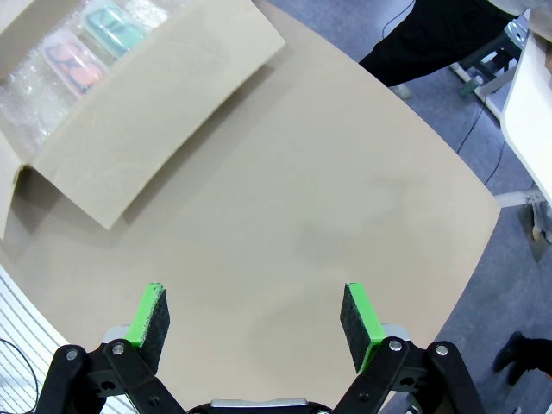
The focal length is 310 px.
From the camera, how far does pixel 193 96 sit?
0.326m

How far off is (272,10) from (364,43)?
1261mm

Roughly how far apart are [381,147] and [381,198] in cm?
7.8

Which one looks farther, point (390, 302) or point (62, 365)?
point (390, 302)

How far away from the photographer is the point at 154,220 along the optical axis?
0.382 metres

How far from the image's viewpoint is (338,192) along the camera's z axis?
1.378ft

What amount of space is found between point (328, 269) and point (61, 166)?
34.9cm

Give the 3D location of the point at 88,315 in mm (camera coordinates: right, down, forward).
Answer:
(-257, 139, 358)

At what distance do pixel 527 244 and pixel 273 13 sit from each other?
1986mm

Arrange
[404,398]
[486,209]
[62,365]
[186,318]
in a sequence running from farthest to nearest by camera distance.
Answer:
1. [404,398]
2. [486,209]
3. [186,318]
4. [62,365]

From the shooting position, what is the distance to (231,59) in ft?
1.091

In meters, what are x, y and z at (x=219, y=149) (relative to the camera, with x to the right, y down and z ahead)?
(-0.075, -0.084, 0.402)

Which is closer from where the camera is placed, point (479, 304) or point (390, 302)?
point (390, 302)

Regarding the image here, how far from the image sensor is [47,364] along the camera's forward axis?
459 millimetres

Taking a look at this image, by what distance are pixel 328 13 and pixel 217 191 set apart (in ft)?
4.958

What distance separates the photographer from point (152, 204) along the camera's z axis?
15.10 inches

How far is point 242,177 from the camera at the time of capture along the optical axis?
15.88 inches

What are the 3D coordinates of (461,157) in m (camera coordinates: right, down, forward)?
(0.997, -0.300, 1.459)

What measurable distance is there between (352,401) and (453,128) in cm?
176.4

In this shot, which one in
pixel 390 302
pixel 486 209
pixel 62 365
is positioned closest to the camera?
pixel 62 365

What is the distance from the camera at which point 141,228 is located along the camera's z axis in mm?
379

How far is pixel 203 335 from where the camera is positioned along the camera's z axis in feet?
1.242

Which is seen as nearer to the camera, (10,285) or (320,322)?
(320,322)
